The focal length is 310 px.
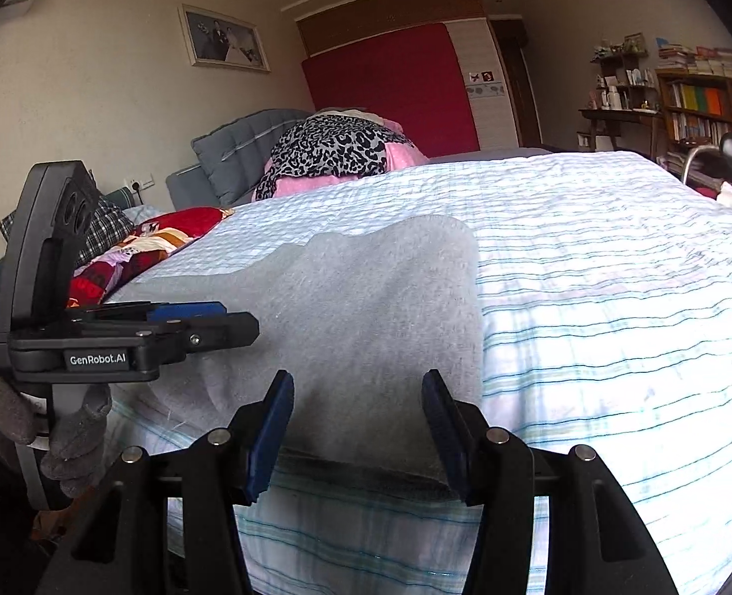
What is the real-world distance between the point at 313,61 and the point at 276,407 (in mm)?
4184

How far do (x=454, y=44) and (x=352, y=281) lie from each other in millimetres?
3949

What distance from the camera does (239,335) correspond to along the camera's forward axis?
154 mm

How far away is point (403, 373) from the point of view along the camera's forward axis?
143mm

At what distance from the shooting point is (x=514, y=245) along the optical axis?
0.318 meters

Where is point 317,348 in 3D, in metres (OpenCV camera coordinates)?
(-0.029, 0.031, 0.184)

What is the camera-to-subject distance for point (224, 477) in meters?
0.061

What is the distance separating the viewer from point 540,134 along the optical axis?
13.813 feet

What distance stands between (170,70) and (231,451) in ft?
7.028

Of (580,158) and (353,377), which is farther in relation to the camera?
(580,158)

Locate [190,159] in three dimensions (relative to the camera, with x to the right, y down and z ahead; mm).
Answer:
(-1020, -814, 1460)

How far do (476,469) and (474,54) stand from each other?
4204 mm

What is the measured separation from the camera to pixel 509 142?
10.578 feet

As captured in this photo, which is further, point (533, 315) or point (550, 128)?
point (550, 128)

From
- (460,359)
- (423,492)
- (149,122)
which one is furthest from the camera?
(149,122)

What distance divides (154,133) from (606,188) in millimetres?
1869

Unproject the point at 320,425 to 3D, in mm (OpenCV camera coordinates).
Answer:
(-20, 58, 131)

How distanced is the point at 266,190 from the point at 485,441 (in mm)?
1572

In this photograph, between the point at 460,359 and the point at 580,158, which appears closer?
the point at 460,359

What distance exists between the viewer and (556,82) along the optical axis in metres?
2.929

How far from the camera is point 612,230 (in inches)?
11.05

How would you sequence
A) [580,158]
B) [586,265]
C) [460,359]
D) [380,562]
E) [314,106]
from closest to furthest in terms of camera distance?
1. [380,562]
2. [460,359]
3. [586,265]
4. [580,158]
5. [314,106]

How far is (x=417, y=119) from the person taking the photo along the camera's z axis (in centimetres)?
309.1
